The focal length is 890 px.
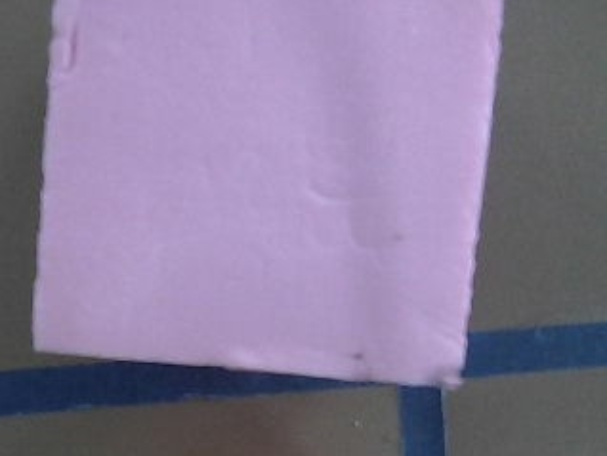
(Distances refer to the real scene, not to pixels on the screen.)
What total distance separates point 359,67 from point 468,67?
0.015 metres

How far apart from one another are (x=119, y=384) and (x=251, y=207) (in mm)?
74

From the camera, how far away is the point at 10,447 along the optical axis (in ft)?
0.584

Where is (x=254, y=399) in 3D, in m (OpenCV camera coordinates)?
(-0.010, 0.036, 0.185)

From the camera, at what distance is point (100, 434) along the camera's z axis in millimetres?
181

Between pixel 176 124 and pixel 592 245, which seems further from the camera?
pixel 592 245

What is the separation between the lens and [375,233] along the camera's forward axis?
126mm

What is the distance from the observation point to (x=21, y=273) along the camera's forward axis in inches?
6.94

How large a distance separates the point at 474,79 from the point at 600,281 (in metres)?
0.083

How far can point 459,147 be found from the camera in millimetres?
127

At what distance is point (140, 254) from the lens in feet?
0.399

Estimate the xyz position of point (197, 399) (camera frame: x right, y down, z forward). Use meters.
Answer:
(-0.022, 0.036, 0.183)

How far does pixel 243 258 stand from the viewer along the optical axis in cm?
12.4

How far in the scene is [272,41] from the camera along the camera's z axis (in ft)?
0.402

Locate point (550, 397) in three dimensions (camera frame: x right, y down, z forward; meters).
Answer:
(0.052, 0.036, 0.194)

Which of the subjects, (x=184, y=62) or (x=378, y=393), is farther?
(x=378, y=393)

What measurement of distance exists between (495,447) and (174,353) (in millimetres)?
96

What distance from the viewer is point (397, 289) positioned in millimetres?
127

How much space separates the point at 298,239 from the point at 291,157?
0.011 meters

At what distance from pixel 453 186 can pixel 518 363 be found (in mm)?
77
